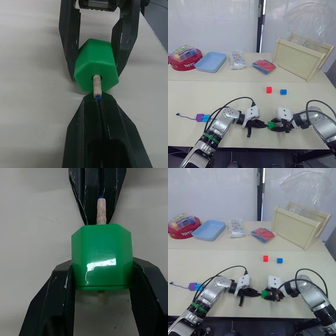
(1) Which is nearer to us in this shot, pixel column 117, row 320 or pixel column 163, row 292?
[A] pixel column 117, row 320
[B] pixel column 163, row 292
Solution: B
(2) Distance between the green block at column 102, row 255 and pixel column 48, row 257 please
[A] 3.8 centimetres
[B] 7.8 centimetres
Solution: A
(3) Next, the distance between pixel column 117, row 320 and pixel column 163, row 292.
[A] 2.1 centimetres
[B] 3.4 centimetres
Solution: B
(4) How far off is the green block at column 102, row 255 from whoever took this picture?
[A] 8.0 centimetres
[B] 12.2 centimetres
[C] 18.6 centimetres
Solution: A
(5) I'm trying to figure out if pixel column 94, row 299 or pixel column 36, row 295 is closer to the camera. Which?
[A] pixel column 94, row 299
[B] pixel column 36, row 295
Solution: B
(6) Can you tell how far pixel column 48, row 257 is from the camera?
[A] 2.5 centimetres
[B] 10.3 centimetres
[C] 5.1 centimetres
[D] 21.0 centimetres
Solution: B
